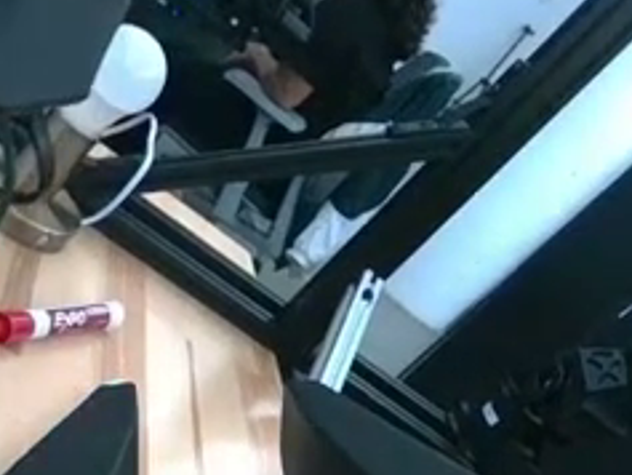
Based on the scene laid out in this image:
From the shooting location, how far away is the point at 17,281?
513 millimetres

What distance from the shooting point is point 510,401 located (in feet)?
2.805

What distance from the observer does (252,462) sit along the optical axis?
56.8 centimetres

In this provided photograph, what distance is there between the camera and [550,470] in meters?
0.843

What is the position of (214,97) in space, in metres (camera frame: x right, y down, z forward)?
(-0.281, -0.378, 2.355)

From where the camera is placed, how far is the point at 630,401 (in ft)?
2.632

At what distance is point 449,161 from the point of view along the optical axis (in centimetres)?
69.3

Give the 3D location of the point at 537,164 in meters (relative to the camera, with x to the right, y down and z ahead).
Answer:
(0.868, -0.292, 3.773)

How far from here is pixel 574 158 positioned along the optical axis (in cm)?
375.4

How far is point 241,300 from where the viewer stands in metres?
0.726

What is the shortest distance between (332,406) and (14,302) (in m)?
0.435

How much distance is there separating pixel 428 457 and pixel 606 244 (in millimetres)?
3150

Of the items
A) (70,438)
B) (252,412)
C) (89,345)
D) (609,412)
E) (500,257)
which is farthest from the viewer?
(500,257)

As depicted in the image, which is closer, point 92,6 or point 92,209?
point 92,6

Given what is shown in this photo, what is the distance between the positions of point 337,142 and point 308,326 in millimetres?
160

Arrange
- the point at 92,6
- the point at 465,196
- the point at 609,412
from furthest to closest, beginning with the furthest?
the point at 609,412, the point at 465,196, the point at 92,6

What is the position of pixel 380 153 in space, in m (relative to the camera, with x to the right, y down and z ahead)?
(0.044, -0.062, 0.674)

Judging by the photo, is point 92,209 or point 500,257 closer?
point 92,209

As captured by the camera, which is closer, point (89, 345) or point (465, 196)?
point (89, 345)

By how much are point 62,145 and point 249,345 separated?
0.804ft

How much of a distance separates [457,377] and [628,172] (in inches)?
36.23

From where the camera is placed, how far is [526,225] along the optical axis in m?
3.738
